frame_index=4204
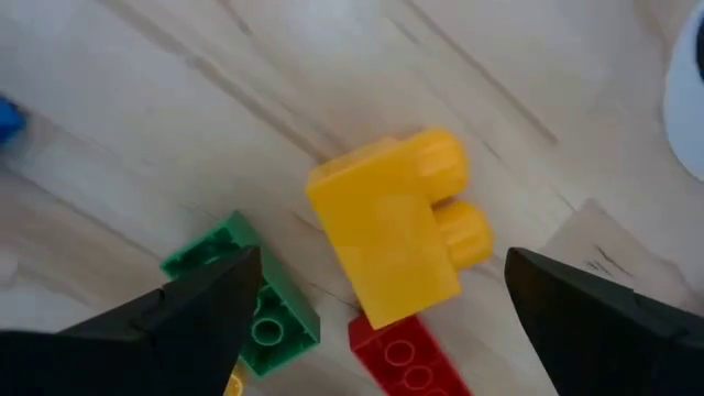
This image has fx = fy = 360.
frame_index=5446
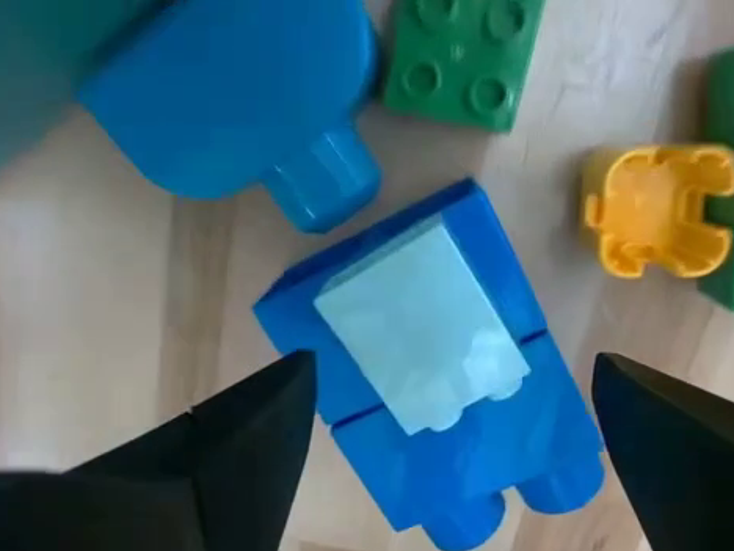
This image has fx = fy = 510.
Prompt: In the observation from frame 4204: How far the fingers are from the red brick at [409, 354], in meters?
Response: 0.069 m

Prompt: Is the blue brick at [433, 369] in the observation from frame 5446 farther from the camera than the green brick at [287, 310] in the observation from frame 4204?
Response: no

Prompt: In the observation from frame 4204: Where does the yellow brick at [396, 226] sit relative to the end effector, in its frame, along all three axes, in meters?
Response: right by 0.005 m, up by 0.001 m, forward by 0.021 m

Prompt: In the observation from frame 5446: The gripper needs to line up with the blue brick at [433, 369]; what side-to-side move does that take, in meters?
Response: left by 0.005 m

